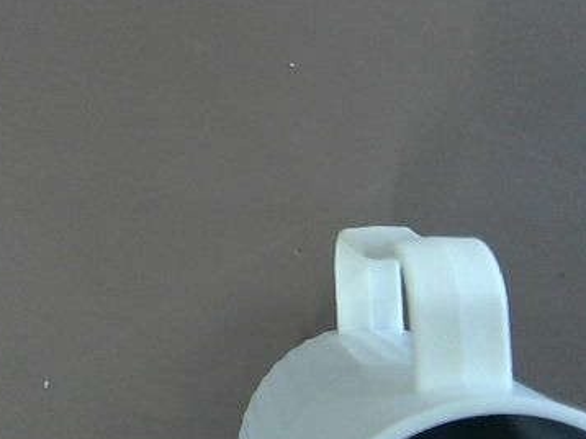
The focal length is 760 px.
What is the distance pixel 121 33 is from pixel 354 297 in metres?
0.111

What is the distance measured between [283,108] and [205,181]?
0.111ft

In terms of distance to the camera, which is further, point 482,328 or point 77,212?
point 77,212

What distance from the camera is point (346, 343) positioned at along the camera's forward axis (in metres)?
0.236

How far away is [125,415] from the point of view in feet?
0.806

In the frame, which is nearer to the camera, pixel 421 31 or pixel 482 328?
pixel 482 328

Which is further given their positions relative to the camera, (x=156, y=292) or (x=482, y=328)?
(x=156, y=292)

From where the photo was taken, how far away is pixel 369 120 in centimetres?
24.4

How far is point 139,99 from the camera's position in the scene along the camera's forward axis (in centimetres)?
23.5

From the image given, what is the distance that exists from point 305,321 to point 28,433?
0.315 feet

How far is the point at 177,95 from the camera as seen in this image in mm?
236

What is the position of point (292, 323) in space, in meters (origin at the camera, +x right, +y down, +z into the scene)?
(-0.001, 0.033, 0.249)

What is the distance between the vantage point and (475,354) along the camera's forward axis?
18.6 centimetres

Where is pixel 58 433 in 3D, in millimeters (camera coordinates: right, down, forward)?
(-76, 69, 244)

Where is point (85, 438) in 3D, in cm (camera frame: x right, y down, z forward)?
(-6.7, 7.1, 24.5)

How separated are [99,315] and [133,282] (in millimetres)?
15

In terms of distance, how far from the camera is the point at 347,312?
24.7 centimetres

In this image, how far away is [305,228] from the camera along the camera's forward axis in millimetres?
246

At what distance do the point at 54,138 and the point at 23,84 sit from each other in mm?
20

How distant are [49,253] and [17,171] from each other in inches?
1.10

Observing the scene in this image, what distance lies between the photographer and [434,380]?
18.5 centimetres
